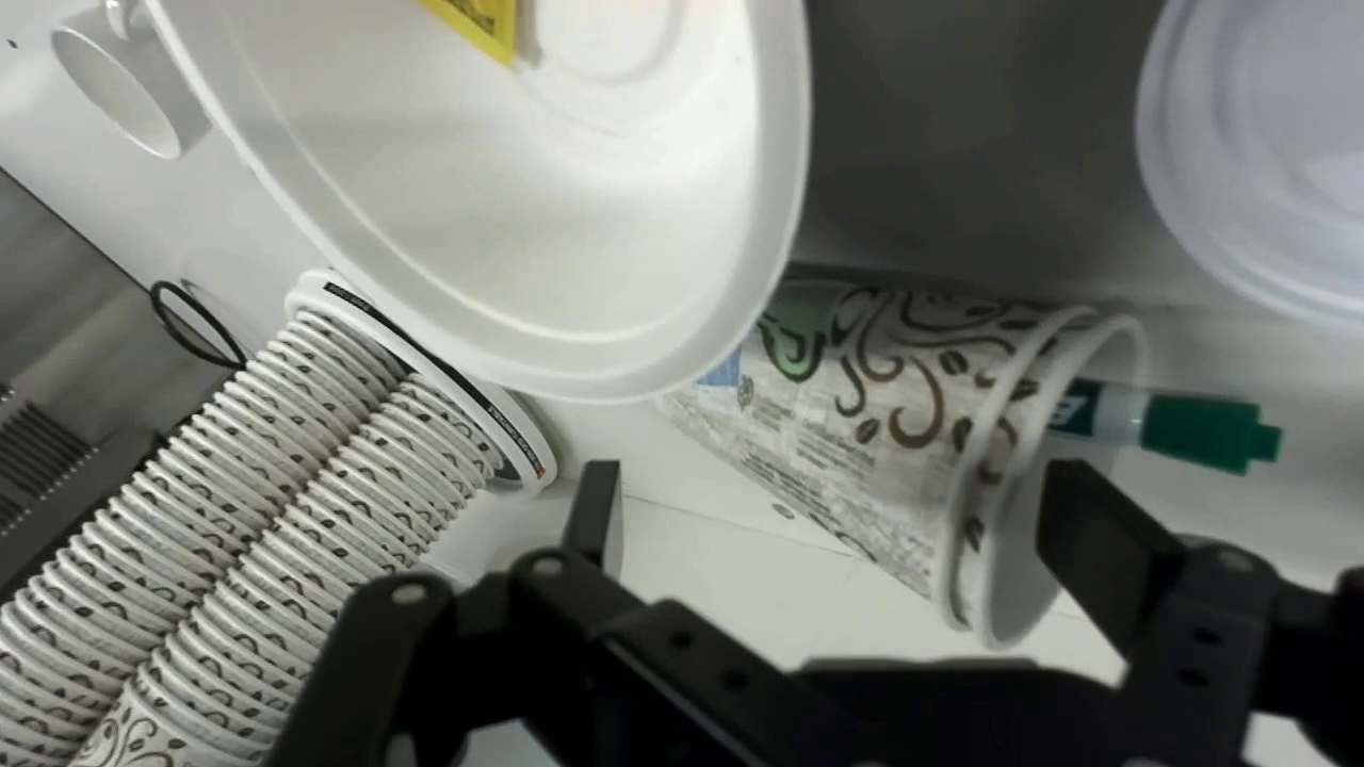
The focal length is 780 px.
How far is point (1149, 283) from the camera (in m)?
0.191
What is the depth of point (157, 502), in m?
0.463
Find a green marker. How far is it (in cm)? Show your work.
Position in the image: (1205, 429)
Endpoints: (1160, 454), (1174, 393)
Apparent span = sqrt((1174 - 1160)^2 + (454 - 393)^2) = 63 px
True span: about 1.5 cm
Depth = focal length * true span / apparent span = 780 * 1.5 / 63 = 18.6 cm
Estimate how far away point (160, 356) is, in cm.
112.2
